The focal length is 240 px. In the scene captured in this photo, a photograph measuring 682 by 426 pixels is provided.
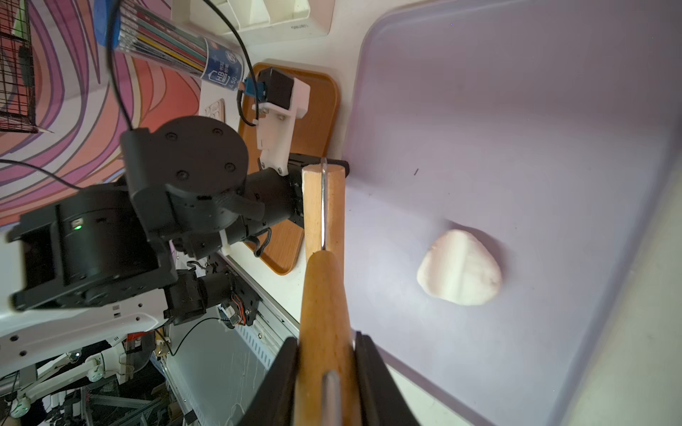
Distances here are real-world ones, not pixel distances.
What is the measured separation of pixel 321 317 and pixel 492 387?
0.259 metres

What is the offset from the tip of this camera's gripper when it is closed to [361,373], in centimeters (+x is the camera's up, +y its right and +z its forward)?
(1.0, 0.8, -3.0)

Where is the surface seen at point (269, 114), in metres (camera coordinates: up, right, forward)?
(0.092, -0.061, 0.239)

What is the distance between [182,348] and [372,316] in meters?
0.656

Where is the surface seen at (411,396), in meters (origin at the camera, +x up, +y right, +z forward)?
(-0.207, 0.099, 0.290)

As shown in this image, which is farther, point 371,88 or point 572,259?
point 371,88

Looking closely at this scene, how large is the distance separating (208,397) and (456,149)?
29.59 inches

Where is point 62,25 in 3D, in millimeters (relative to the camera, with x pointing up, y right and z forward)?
(311, -473, 422)

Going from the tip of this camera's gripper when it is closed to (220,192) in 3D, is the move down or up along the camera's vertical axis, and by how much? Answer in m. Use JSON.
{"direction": "up", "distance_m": 0.063}

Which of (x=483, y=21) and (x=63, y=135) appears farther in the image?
(x=63, y=135)

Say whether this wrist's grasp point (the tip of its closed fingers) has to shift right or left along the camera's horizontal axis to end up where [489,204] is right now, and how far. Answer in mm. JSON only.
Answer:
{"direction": "right", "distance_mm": 156}

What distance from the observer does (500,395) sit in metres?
0.235

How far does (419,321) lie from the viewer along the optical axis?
28.0 cm

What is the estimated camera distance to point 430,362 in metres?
0.275

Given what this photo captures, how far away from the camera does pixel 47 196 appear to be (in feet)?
1.588

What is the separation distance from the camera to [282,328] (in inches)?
16.97

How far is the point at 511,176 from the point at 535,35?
115 millimetres

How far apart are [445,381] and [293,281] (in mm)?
250

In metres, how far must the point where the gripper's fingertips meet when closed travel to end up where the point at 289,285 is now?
0.337

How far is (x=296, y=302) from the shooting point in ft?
1.339

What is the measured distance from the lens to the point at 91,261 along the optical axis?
0.165 meters

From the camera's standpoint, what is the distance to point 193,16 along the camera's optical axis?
40.7cm

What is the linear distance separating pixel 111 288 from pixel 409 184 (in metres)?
0.287

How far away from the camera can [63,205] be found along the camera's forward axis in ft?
0.572

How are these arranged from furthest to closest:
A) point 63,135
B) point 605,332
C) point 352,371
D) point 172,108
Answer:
point 172,108 → point 63,135 → point 605,332 → point 352,371

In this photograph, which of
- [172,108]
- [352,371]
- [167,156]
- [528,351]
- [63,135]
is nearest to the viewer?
[352,371]

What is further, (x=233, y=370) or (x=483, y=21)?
(x=233, y=370)
